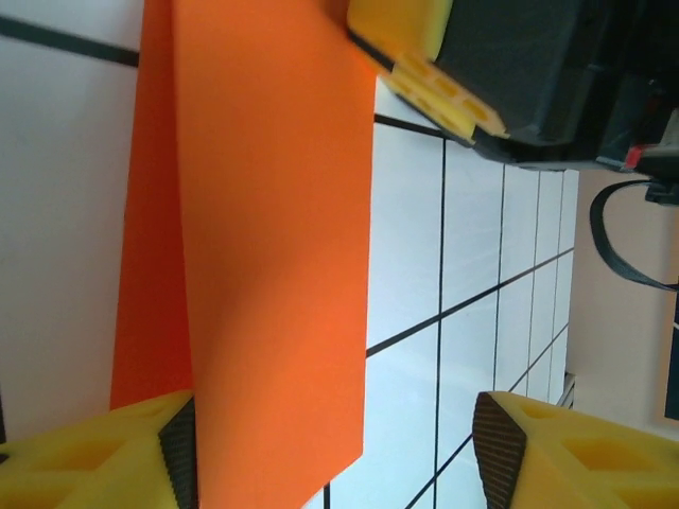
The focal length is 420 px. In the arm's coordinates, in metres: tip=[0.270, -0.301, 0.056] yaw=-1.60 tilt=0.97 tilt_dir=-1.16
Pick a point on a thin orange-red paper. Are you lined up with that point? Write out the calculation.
Thin orange-red paper: pixel (274, 85)
Spot straight below the gripper: (237, 372)
Error right in the picture: about 0.018 m
Error up in the picture: about 0.082 m
Picture right, in the arm's axes = (cos(yaw), sin(yaw)) = (cos(-1.60), sin(-1.60)) = (-0.029, -1.000)
Picture up, in the arm's axes = (-sin(yaw), cos(yaw)) = (1.000, -0.029)
Move = error right * picture right + error up * picture up = 0.018 * (-0.029, -1.000) + 0.082 * (1.000, -0.029) = (0.081, -0.020) m
Goal = tip + move = (0.270, -0.301) + (0.081, -0.020) = (0.351, -0.321) m
Length of the move = sqrt(0.081^2 + (-0.020)^2) = 0.083 m
Lined up (within 0.02 m)? 0.083 >= 0.02, so no
